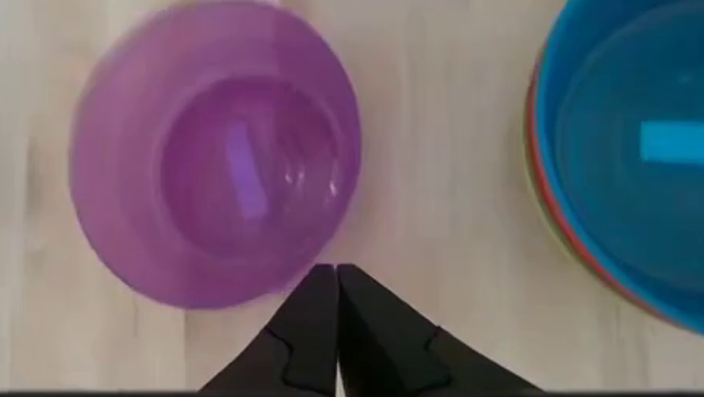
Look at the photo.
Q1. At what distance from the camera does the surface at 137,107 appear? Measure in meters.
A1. 0.222 meters.

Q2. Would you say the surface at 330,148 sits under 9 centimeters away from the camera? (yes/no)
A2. No.

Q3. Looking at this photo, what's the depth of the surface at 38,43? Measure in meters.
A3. 0.249 meters.

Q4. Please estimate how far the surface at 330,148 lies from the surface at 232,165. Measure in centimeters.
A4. 4.4 centimeters.

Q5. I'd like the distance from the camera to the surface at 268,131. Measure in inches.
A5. 8.7 inches.

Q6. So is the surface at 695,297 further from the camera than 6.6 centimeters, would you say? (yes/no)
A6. Yes.

